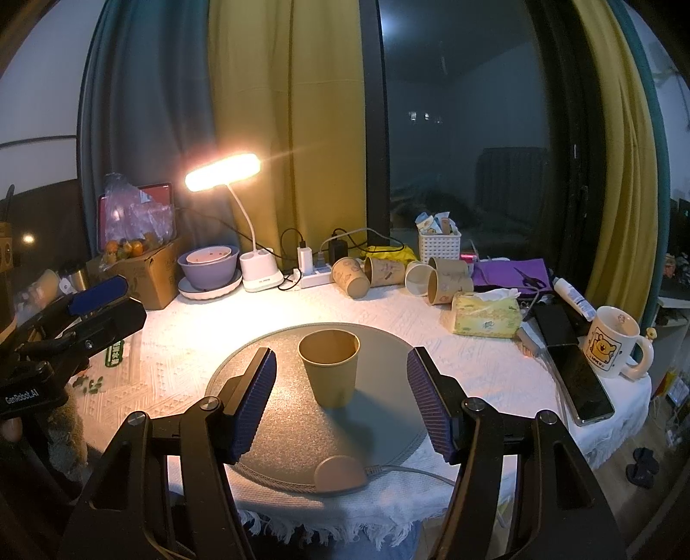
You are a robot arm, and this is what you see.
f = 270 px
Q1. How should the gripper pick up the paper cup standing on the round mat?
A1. Close the jaws gently on opposite sides of the cup and lift it straight up, so the thin wall isn't crushed.

Q2. From where the camera is, is the cardboard box seen at (142, 272) the more distant one compared to the surface at (147, 442)? Answer yes or no.
A2. yes

Q3. Can you see whether the mat seen at (388, 427) or the lit desk lamp seen at (224, 172) is farther from the camera?
A3. the lit desk lamp

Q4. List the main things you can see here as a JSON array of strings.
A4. ["desk lamp", "paper cups", "round mat", "white tablecloth", "cardboard box", "purple bowl", "power strip", "white basket", "pack of tissues", "phone", "white mug", "curtains", "window", "gripper jaws"]

Q5. What's the range from the camera to the surface at (358, 321)? Answer in mm.
A5. roughly 489 millimeters

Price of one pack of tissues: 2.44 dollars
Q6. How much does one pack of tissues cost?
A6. 2.44 dollars

Q7. the surface at (253, 395) further from lens than the surface at (216, 76)
Answer yes or no.
A7. no

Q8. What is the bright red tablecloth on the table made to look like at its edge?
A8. The tablecloth is white, not red, and it has a fringed edge.

